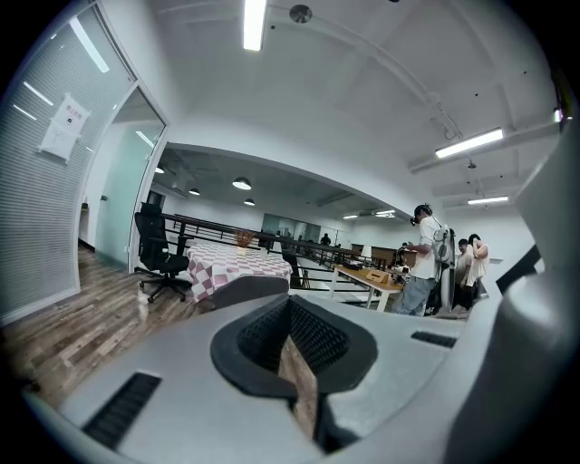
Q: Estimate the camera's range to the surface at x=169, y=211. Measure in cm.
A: approximately 527.2 cm
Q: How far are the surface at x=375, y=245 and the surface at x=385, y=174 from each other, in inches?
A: approximately 177.9 in
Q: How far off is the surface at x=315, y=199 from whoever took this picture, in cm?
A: approximately 657.6 cm
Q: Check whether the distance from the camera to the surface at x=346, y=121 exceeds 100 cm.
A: yes
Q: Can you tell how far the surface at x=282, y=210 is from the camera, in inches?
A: approximately 247.5 in
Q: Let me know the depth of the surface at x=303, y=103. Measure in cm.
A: approximately 210.8 cm
